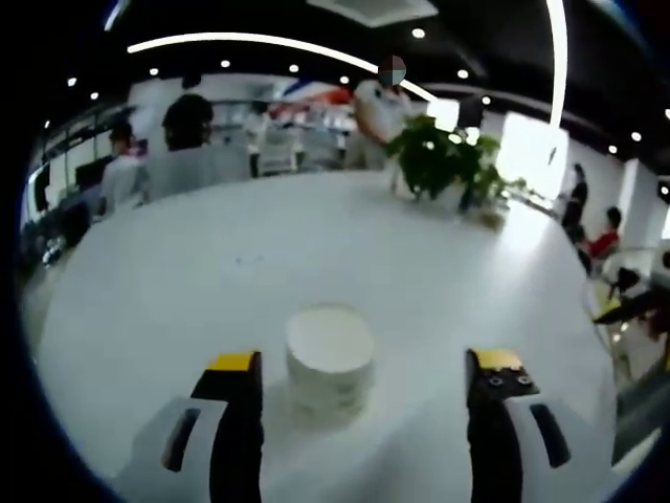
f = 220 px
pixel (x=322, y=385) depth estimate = 0.10 m
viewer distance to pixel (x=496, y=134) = 3.68 m
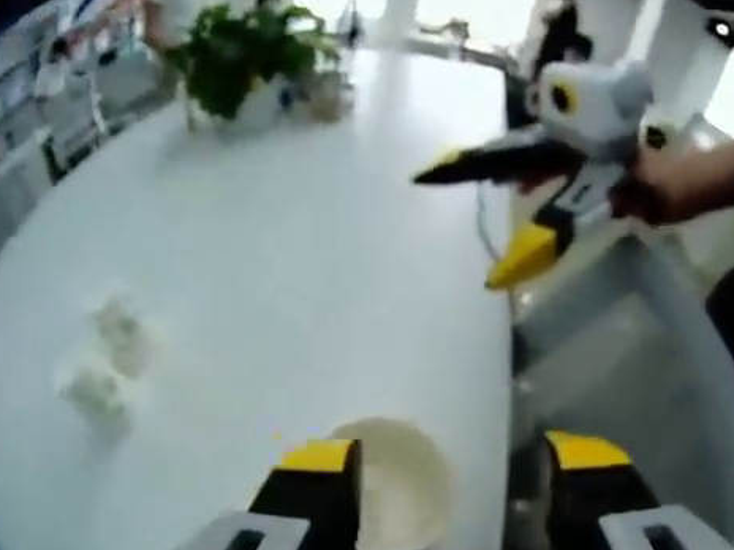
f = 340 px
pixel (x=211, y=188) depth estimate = 0.51 m
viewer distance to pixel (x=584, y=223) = 0.17 m
